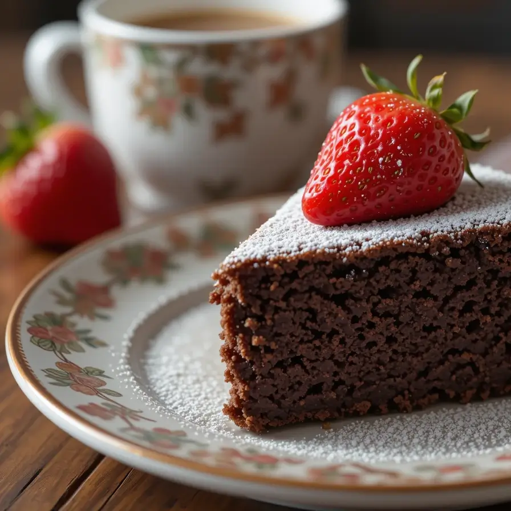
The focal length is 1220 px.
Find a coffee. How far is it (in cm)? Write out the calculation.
Location: (214, 20)
Edges: (129, 21), (295, 20)
Apparent size = √((295 − 129)² + (21 − 20)²) = 166 px
Actual size ≈ 5.8 cm
Distance = focal length × actual size ÷ apparent size = 1220 × 5.8 ÷ 166 = 42.6 cm
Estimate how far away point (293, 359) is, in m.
0.297
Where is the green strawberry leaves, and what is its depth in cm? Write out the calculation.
Location: (434, 104)
Edges: (361, 64), (488, 143)
Apparent size = √((488 − 361)² + (143 − 64)²) = 150 px
Actual size ≈ 3.8 cm
Distance = focal length × actual size ÷ apparent size = 1220 × 3.8 ÷ 150 = 30.9 cm
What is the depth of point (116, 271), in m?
0.346
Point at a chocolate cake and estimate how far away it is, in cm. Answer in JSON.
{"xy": [410, 307], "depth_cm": 29.7}
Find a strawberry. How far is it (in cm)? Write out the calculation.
Location: (391, 155)
Edges: (304, 214), (475, 93)
Apparent size = √((475 − 304)² + (214 − 93)²) = 209 px
Actual size ≈ 5.1 cm
Distance = focal length × actual size ÷ apparent size = 1220 × 5.1 ÷ 209 = 29.8 cm
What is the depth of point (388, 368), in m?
0.303
